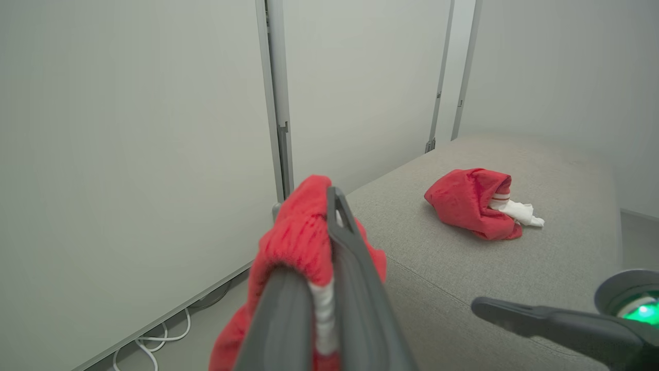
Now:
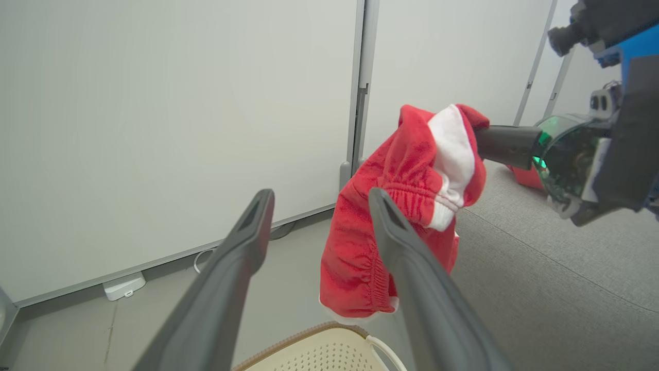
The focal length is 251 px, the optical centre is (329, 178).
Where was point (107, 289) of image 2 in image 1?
out of view
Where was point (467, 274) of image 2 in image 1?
[409, 331]
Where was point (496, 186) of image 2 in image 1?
[422, 229]
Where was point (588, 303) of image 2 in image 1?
[520, 357]
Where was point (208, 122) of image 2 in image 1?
[93, 203]
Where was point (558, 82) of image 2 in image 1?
[462, 91]
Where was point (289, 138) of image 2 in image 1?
[205, 197]
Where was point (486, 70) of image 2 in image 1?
[400, 89]
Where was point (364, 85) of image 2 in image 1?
[283, 124]
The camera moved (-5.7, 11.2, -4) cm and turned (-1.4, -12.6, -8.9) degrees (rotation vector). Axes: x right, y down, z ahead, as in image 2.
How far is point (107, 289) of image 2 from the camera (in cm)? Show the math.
Same point in image 1: out of view, so can't triangulate
Depth ≈ 64.1 cm
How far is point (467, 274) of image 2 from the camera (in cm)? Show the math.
Same point in image 1: (409, 331)
Lens distortion: small
Without the rotation = (409, 331) rotated by (1.4, 12.6, 8.9) degrees = (446, 352)
Parallax in y = 352 − 274 = 78 px
Pixels from centre = 352 − 178 = 174 px
Depth = (focal length × move down − pixels from centre × move ahead) ÷ parallax = (251 × 11.2 − 174 × (-4)) ÷ 78 = (2811.2 − (-696)) ÷ 78 = 3507.2 ÷ 78 = 45.0 cm
